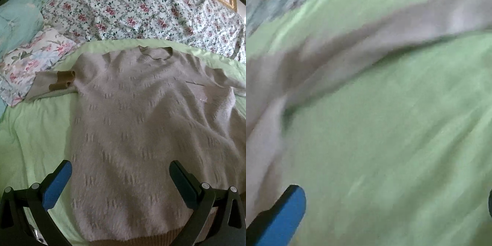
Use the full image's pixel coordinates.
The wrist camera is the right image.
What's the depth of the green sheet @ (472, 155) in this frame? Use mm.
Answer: ~150 mm
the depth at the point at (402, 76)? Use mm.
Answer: ~249 mm
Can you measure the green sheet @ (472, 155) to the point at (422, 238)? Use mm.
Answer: ~69 mm
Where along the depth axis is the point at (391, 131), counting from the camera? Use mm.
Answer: ~212 mm
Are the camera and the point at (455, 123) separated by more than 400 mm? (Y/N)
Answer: N
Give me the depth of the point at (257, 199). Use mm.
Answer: ~252 mm
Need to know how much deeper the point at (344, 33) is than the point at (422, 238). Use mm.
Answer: ~230 mm
